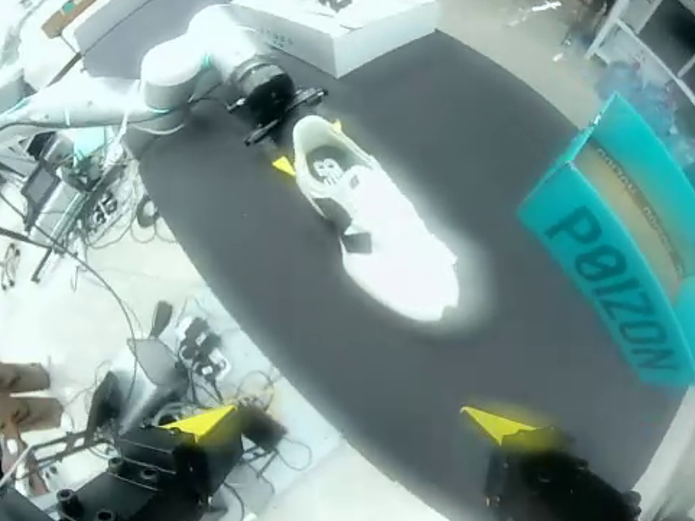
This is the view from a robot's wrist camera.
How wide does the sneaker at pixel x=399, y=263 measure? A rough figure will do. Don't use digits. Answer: Nine centimetres
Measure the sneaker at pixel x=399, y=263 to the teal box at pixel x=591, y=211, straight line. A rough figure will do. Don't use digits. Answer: Twenty-five centimetres
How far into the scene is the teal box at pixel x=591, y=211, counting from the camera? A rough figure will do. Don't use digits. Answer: Twenty-seven centimetres
